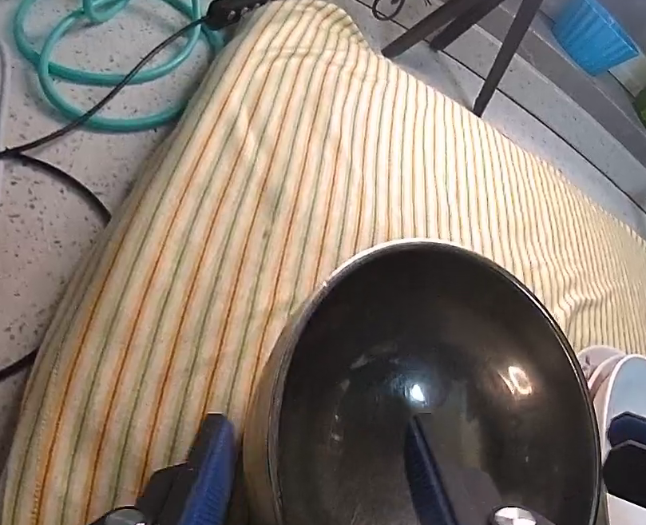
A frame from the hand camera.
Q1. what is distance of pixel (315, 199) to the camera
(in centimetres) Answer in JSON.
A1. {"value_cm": 25.4}

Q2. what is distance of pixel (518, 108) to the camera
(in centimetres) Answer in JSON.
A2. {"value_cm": 53.6}

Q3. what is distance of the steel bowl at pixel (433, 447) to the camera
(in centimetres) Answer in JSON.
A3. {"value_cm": 10.0}

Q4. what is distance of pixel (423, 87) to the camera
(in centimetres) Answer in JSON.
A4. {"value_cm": 37.5}

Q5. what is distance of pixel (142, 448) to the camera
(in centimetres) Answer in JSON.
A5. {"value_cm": 16.0}

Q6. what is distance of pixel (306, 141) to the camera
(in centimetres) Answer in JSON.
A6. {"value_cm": 27.1}

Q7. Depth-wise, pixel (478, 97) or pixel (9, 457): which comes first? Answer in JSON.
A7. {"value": "pixel (9, 457)"}

